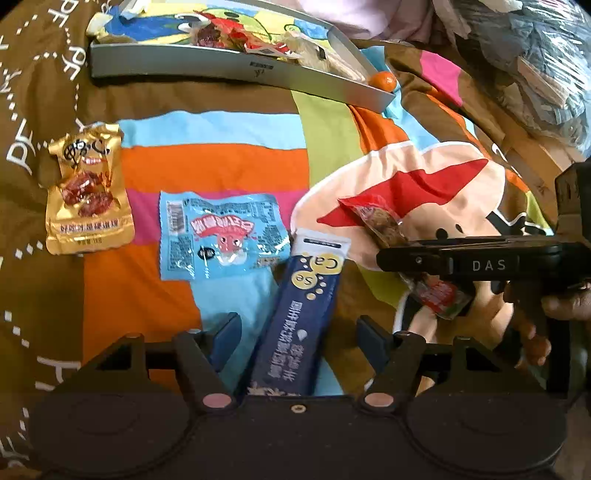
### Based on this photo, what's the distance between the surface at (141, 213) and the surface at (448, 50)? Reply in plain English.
The 3D distance between the surface at (141, 213) and the surface at (448, 50) comes to 71 centimeters.

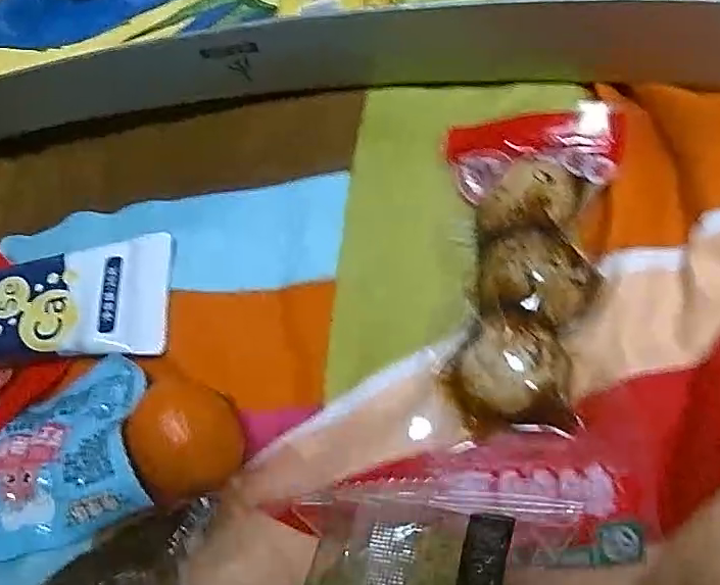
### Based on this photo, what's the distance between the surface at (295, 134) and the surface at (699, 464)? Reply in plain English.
The 3D distance between the surface at (295, 134) and the surface at (699, 464) comes to 18 centimeters.

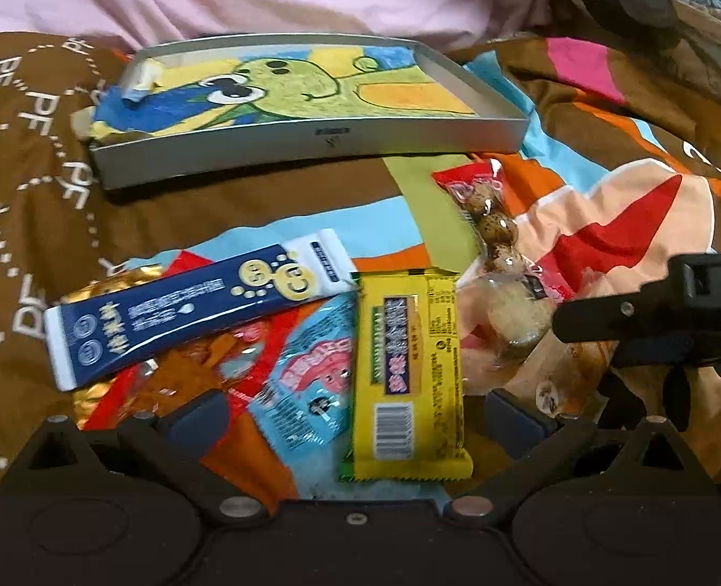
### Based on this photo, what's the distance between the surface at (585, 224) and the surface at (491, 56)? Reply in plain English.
The 3D distance between the surface at (585, 224) and the surface at (491, 56) comes to 24 centimeters.

